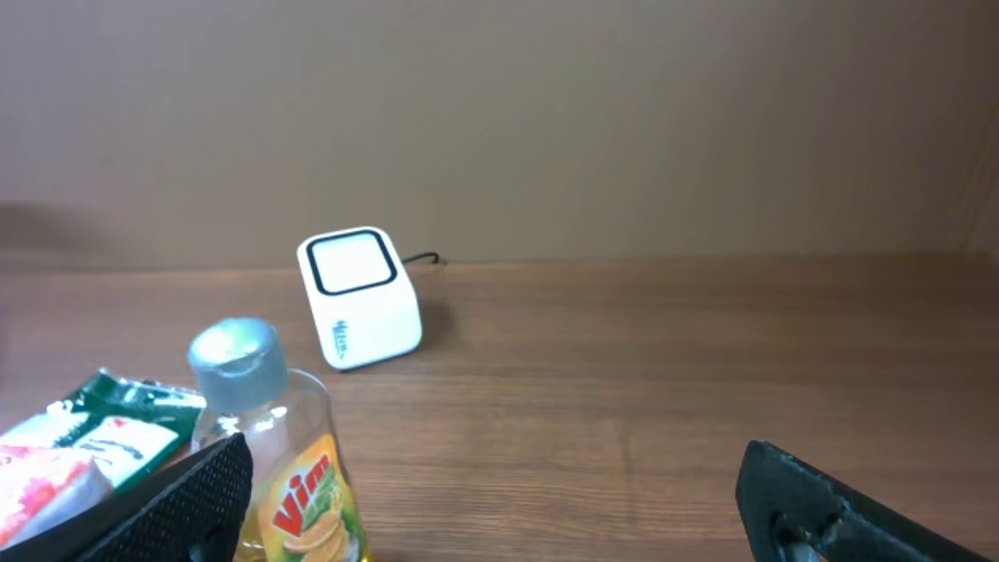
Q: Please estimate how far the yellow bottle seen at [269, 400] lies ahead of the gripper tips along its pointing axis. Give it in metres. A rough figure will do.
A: 0.08 metres.
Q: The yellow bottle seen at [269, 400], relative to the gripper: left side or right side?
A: Left.
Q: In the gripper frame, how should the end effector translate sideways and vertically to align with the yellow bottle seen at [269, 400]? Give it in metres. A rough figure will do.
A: Left: 0.09 metres, then down: 0.05 metres.
